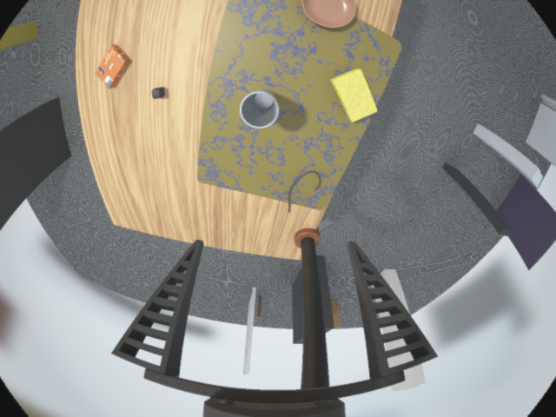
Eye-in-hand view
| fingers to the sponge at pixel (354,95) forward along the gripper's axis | 33.7 cm |
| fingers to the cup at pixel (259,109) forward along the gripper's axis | 35.7 cm |
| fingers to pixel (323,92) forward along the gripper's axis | 37.3 cm |
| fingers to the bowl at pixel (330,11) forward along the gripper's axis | 37.0 cm |
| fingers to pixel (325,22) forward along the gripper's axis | 36.5 cm |
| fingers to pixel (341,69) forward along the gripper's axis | 37.3 cm |
